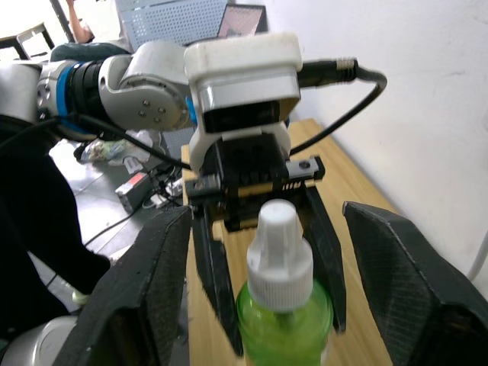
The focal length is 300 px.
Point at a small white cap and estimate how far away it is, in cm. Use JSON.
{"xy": [280, 259], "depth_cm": 10.5}
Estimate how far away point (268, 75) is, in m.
0.116
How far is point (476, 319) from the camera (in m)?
0.056
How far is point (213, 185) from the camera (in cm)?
15.6
